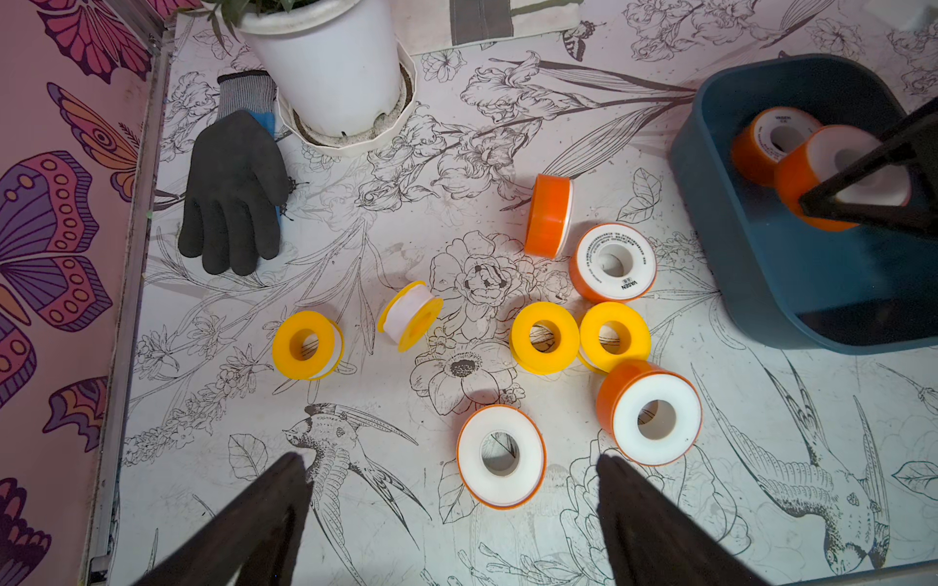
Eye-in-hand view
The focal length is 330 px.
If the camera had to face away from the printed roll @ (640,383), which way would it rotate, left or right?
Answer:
left
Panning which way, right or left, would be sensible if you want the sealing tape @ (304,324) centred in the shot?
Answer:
left
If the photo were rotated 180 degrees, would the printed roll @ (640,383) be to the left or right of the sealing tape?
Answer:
left
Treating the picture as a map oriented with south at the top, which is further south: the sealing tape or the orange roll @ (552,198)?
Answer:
the orange roll
